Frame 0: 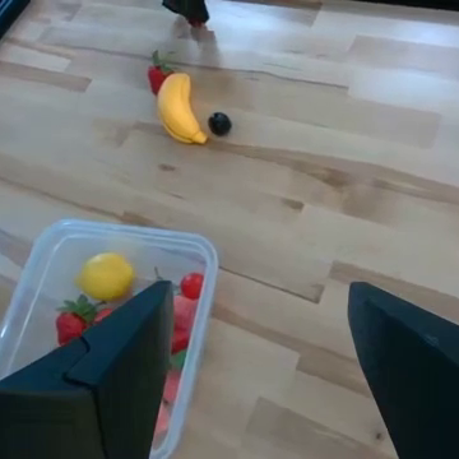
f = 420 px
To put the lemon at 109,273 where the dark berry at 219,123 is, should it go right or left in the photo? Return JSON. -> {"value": "right"}
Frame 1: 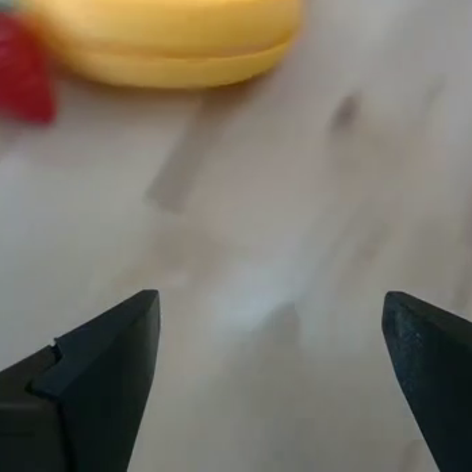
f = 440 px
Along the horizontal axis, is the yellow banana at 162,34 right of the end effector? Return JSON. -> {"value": false}
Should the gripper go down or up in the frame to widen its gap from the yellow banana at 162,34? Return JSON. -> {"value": "down"}
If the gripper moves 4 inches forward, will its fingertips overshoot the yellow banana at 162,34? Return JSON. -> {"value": true}
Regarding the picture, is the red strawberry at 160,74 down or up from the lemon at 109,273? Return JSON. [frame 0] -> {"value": "up"}
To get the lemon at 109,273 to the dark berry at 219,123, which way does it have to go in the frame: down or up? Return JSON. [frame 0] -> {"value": "up"}
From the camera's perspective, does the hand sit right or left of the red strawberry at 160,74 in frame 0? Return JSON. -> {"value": "right"}
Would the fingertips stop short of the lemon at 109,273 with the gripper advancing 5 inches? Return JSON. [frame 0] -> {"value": true}
